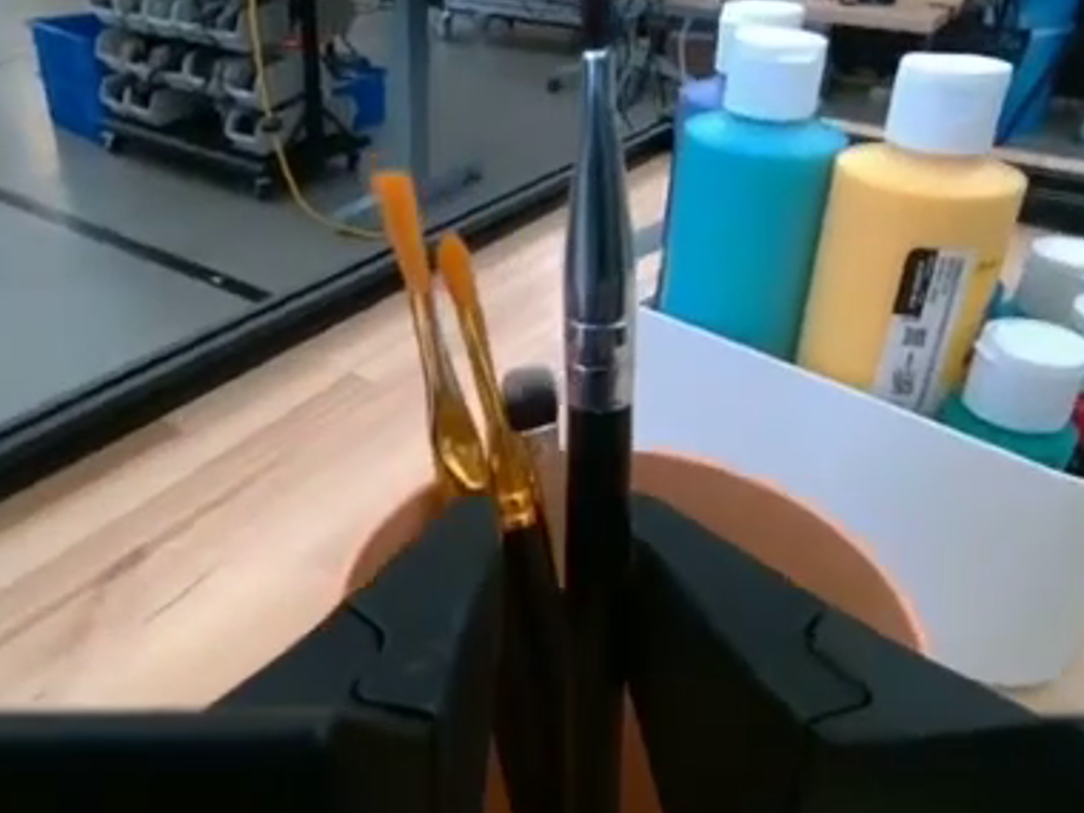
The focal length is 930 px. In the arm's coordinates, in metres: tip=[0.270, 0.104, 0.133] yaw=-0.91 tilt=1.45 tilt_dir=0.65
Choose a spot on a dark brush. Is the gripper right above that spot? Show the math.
Dark brush: pixel (589, 372)
Going straight down, the gripper lands at: (560, 540)
Gap right in the image ≈ 0.001 m
Gap up in the image ≈ -0.006 m, ignoring height (the point only appears above the landing spot because of the viewpoint)
Image right, in the arm's axes = (cos(yaw), sin(yaw)) = (cos(-0.91), sin(-0.91)) = (0.614, -0.790)
Image up, in the arm's axes = (-sin(yaw), cos(yaw)) = (0.790, 0.614)
Move = gap right * image right + gap up * image up = 0.001 * (0.614, -0.790) + (-0.006) * (0.790, 0.614) = (-0.004, -0.004) m
New position = tip + move = (0.270, 0.104) + (-0.004, -0.004) = (0.266, 0.100) m
Length of the move = sqrt((-0.004)^2 + (-0.004)^2) = 0.006 m
Lined up (within 0.02 m)? 0.006 < 0.02, so yes
